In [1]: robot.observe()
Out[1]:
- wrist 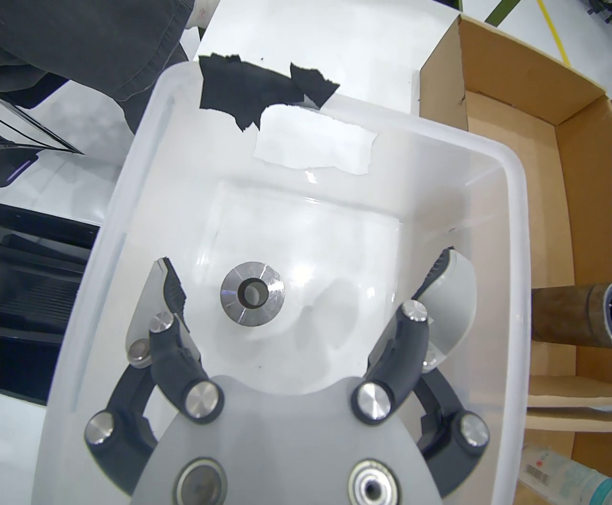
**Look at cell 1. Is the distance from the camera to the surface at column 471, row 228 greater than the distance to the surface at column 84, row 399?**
Yes.

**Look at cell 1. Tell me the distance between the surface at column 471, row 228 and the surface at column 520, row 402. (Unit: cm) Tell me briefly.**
Estimated: 9.4 cm.

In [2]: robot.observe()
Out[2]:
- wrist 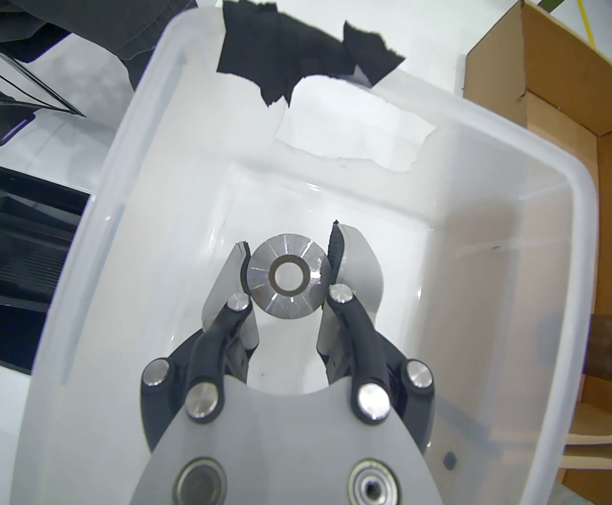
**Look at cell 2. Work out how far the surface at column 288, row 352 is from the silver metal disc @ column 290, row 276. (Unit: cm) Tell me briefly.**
About 8.4 cm apart.

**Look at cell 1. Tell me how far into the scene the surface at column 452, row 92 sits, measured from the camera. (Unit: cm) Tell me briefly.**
Close to 18.5 cm.

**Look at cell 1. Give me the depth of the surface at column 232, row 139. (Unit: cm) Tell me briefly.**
Roughly 15.2 cm.

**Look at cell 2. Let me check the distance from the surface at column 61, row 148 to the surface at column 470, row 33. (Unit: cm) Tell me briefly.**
They're about 62.1 cm apart.

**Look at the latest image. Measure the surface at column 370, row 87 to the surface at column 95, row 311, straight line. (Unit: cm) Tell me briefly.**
Somewhere around 13.1 cm.

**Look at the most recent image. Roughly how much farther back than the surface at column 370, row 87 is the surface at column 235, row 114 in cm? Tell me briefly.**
3.8 cm farther.

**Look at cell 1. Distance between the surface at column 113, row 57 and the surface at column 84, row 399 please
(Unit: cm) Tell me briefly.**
Estimated: 42.8 cm.

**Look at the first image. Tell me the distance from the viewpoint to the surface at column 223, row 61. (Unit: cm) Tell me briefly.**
About 10.5 cm from the camera.

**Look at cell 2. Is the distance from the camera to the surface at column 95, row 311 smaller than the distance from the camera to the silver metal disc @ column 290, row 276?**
Yes.

